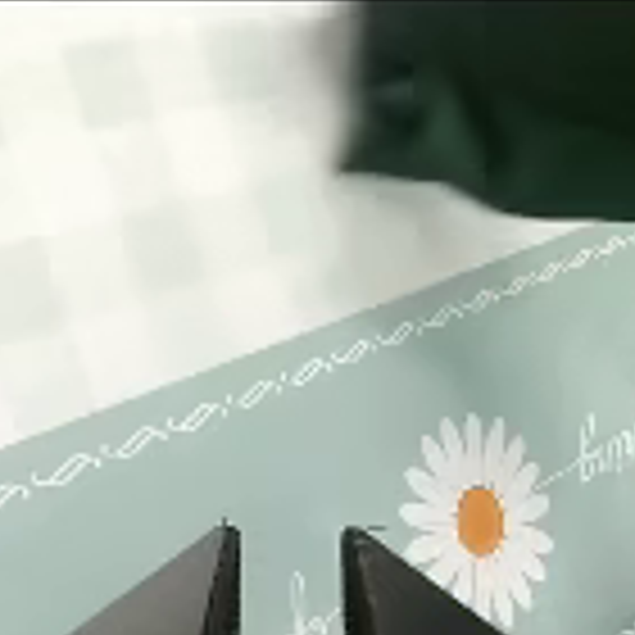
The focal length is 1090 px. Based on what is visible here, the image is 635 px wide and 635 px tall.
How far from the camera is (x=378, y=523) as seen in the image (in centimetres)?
54.1

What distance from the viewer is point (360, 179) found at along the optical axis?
22.87 inches

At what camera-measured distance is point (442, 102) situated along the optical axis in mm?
571

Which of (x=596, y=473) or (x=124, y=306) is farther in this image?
(x=596, y=473)

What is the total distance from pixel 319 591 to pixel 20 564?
0.151 meters

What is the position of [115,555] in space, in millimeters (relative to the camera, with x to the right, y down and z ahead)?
(-84, 100, 449)

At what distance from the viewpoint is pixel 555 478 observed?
2.072 feet

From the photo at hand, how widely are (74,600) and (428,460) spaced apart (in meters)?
0.212

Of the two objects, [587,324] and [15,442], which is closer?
[15,442]

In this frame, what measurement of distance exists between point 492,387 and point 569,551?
0.108 meters

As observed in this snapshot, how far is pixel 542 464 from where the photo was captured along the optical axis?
2.056ft

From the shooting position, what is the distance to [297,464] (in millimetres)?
517

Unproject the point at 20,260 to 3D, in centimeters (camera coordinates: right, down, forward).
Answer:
(-12.2, -2.3, 45.1)

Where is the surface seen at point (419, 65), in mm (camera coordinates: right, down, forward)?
(53, -132, 582)

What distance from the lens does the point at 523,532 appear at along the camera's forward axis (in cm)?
60.6

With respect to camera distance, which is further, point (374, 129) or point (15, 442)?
point (374, 129)

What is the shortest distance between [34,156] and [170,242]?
0.071m

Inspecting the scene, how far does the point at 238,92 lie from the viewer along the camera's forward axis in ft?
1.769

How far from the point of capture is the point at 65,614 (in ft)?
1.411

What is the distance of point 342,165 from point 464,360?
0.416 ft

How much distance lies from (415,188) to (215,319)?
6.27 inches
